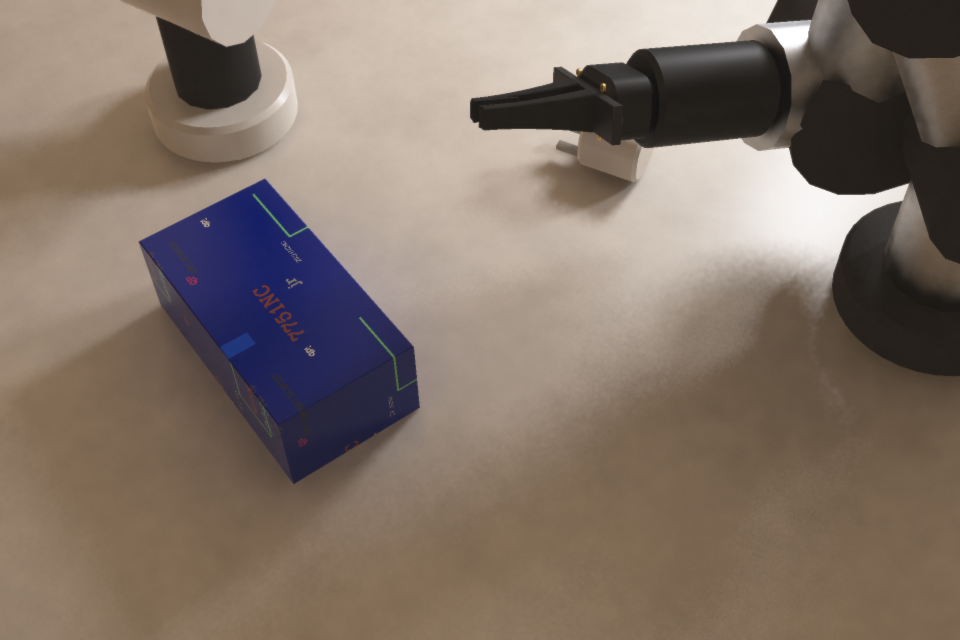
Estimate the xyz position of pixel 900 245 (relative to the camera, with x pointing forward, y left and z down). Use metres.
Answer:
(0.768, -0.261, -0.046)

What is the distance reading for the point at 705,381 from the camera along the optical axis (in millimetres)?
786

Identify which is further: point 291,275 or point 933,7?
point 291,275

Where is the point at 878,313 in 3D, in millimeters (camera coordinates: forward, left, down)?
(774, -249, -4)

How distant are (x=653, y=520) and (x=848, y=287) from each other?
0.668 ft

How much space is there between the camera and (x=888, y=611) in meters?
0.688

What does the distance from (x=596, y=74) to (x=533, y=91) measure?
3.7 cm

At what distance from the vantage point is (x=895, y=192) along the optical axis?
34.82 inches

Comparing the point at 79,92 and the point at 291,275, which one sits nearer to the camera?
the point at 291,275

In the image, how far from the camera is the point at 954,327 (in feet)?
2.510

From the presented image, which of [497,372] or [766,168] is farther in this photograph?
[766,168]

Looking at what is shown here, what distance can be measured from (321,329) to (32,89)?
0.394m

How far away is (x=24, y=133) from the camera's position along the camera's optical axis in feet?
3.073

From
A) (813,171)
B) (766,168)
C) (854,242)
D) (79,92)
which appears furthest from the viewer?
(79,92)

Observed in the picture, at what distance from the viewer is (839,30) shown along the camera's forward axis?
0.661 meters

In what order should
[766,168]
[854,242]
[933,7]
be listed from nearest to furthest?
[933,7], [854,242], [766,168]

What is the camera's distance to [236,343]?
28.66 inches

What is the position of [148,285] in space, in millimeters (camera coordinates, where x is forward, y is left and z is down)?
(842, 226, -23)

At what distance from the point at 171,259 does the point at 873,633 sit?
18.41 inches

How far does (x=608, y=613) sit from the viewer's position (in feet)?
2.262

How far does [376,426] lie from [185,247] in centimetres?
16.5

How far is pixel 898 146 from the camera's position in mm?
736

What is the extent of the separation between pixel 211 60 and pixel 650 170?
1.058 feet
